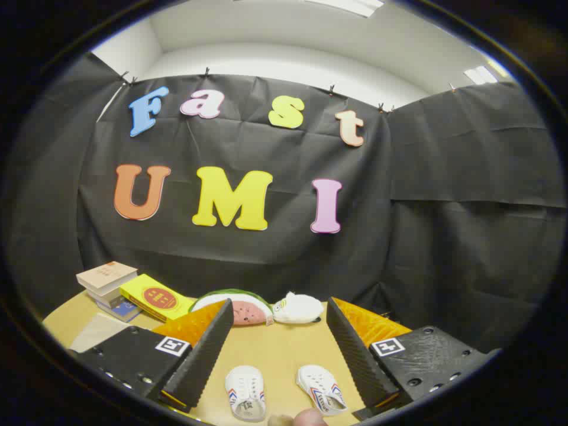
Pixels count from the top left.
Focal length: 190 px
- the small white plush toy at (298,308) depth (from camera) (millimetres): 593
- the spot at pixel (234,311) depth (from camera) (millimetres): 540
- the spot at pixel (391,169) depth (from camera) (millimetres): 1063
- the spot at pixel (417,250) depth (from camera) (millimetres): 808
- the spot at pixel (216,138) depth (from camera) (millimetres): 865
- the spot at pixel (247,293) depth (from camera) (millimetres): 601
